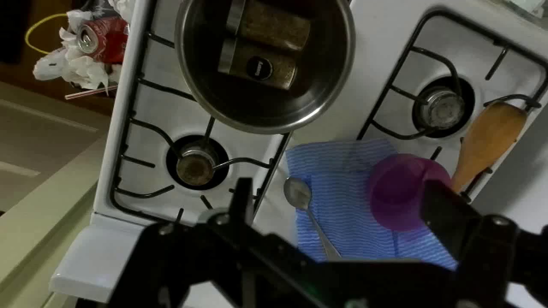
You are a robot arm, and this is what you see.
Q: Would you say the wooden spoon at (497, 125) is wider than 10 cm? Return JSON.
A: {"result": false}
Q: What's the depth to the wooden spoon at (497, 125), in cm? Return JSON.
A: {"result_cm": 44.9}
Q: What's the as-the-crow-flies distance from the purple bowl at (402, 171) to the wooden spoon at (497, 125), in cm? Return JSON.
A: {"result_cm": 14.5}
